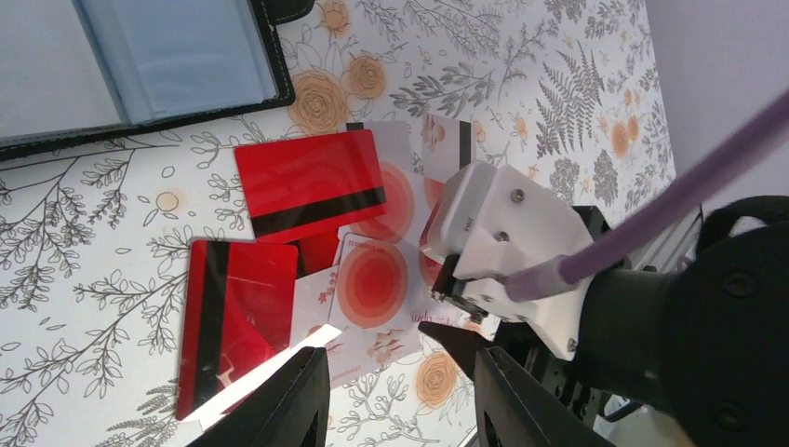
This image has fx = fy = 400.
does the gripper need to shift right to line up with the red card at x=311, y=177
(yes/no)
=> no
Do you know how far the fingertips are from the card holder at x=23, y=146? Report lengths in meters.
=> Close to 0.165 m.
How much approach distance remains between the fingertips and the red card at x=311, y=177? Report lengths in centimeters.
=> Still 14.5 cm.
